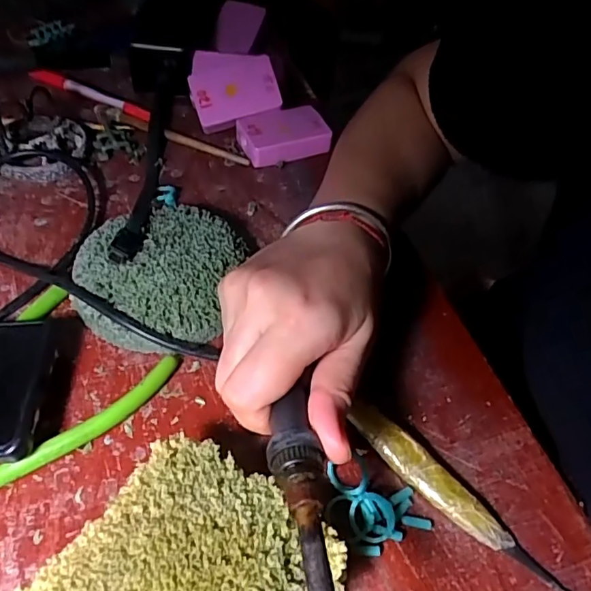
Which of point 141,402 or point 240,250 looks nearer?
point 141,402

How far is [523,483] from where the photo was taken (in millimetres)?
261

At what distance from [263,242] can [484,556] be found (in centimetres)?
22.7

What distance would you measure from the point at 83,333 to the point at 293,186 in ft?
0.620

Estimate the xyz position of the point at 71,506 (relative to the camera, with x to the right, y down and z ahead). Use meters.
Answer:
(-0.105, 0.099, 0.240)

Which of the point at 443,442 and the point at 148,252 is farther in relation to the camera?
the point at 148,252

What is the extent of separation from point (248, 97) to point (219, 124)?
0.032m

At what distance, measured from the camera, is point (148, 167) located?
0.393 m

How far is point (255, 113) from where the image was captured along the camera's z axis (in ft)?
1.360

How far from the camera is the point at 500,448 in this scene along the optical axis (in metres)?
0.272

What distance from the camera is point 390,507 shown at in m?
0.242

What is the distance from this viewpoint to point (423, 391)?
0.290 meters

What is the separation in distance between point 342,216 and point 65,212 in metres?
0.206

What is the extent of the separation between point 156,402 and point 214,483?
0.077 meters

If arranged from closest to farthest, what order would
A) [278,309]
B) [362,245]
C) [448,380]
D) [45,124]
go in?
[278,309]
[362,245]
[448,380]
[45,124]

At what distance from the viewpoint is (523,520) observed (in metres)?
0.249

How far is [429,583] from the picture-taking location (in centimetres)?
22.9

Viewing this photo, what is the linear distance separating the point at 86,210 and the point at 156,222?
0.063 m

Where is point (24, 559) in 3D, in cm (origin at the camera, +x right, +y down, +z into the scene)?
(-11.9, 11.6, 22.5)

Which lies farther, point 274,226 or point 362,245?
point 274,226

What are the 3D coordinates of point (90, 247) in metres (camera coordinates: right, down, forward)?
(-0.125, -0.029, 0.312)

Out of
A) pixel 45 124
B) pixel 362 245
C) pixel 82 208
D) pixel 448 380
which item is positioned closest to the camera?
pixel 362 245

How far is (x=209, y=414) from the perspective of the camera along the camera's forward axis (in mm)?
272
